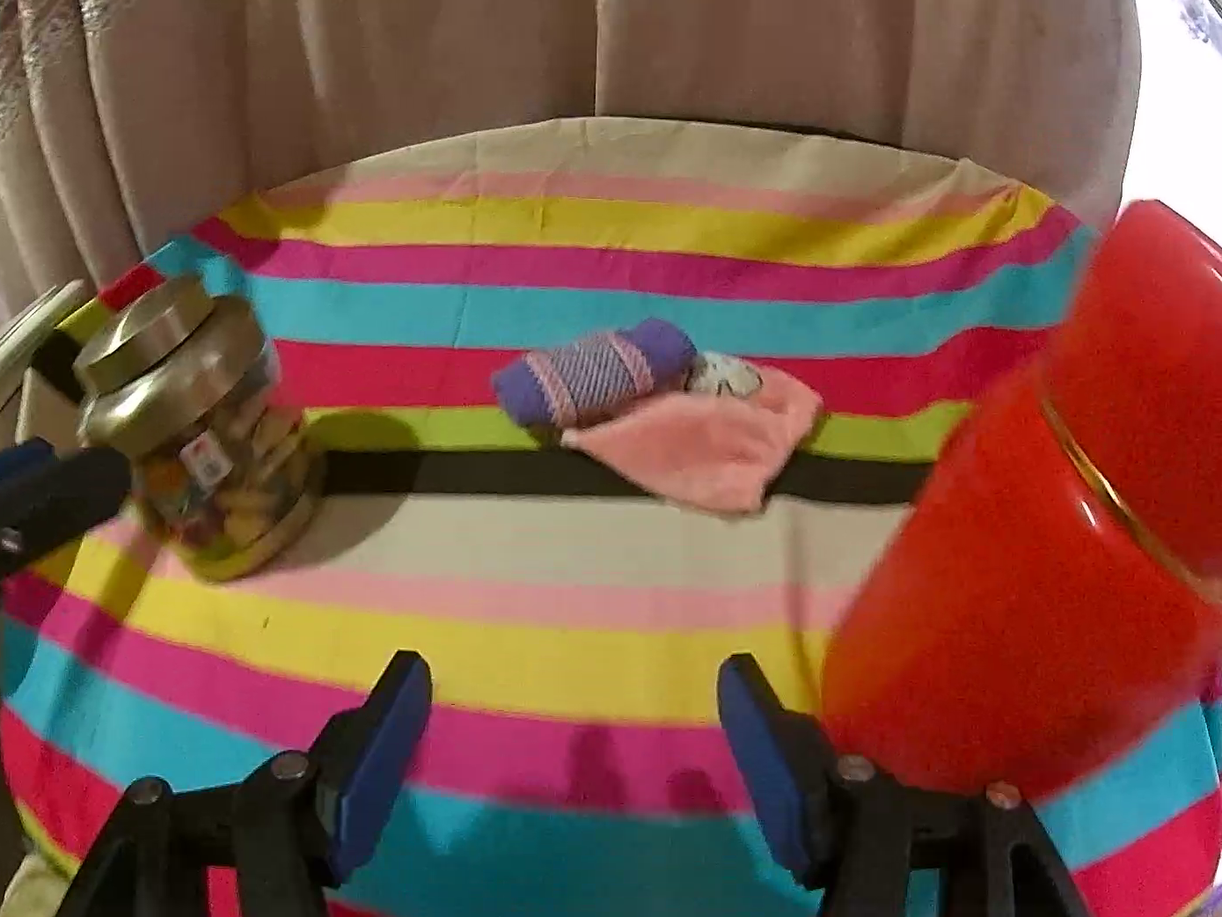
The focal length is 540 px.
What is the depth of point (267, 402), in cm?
28.3
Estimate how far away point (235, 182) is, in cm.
40.7
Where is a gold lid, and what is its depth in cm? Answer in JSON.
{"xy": [173, 395], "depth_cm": 21.5}
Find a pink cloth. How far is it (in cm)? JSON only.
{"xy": [701, 451], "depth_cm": 30.5}
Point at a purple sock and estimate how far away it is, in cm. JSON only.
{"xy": [579, 383], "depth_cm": 32.0}
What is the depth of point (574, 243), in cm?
43.2
